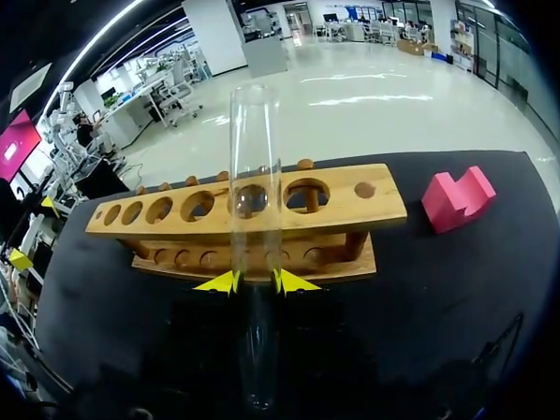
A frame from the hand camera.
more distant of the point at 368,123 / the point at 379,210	the point at 368,123
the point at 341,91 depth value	2078 mm
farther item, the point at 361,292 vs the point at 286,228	the point at 361,292
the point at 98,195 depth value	1233 mm
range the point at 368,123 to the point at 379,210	1871 mm
